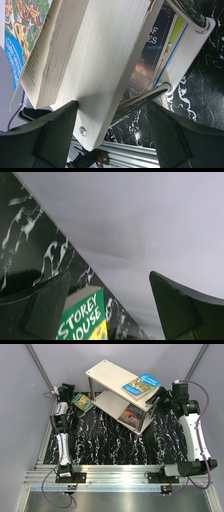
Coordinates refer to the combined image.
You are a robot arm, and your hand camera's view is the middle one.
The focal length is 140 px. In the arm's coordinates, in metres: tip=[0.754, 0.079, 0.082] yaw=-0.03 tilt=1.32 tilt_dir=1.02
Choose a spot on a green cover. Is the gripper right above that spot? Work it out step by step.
Green cover: at (84, 319)
Spot straight below the gripper: (68, 274)
Error right in the picture: about 0.006 m
Error up in the picture: about -0.054 m
Picture right, in the arm's axes = (cos(yaw), sin(yaw)) = (cos(-0.03), sin(-0.03)) = (1.000, -0.030)
Picture up, in the arm's axes = (-sin(yaw), cos(yaw)) = (0.030, 1.000)
Move = error right * picture right + error up * picture up = 0.006 * (1.000, -0.030) + (-0.054) * (0.030, 1.000) = (0.004, -0.054) m
New position = tip + move = (0.754, 0.079) + (0.004, -0.054) = (0.758, 0.025) m
Length of the move = sqrt(0.004^2 + (-0.054)^2) = 0.054 m
Lined up (within 0.02 m)? 0.054 >= 0.02, so no
